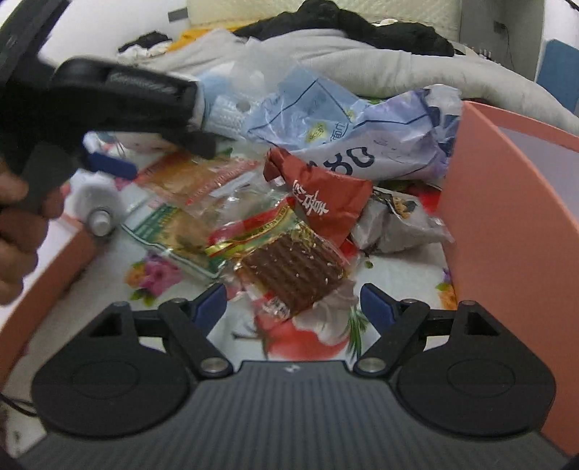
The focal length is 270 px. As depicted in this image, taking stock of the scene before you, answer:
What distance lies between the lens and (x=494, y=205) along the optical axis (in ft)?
0.421

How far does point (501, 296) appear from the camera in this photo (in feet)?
0.365

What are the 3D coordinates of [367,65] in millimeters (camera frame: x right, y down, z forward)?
(143, -310, 444)

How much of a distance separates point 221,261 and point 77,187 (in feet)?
0.658

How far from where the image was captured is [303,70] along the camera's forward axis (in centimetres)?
31.2

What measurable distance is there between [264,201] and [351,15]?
27.05 inches

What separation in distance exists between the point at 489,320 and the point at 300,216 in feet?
0.543

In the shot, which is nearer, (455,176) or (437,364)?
(437,364)

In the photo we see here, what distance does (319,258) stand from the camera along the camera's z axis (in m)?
0.193

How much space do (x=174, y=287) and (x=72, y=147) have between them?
13.2 centimetres

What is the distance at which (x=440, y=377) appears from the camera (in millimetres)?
47

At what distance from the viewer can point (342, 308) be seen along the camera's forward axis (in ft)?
0.592

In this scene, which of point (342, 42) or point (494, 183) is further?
point (342, 42)

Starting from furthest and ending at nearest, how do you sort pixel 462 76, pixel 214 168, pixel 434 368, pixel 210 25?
1. pixel 210 25
2. pixel 462 76
3. pixel 214 168
4. pixel 434 368

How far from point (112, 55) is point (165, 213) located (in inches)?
72.78

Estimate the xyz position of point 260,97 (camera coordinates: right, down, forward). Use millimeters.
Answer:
(-46, -170, 332)

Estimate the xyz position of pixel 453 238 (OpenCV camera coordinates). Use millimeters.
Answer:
(128, 12, 189)

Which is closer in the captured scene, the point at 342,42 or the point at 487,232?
the point at 487,232

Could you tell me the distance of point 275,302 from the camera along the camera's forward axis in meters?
0.179

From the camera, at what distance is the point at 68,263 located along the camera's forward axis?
0.605 feet

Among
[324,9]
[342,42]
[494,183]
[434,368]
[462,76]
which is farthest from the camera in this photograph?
[324,9]

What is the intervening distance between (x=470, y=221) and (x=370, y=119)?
0.427 ft

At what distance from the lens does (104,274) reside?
20.4 centimetres
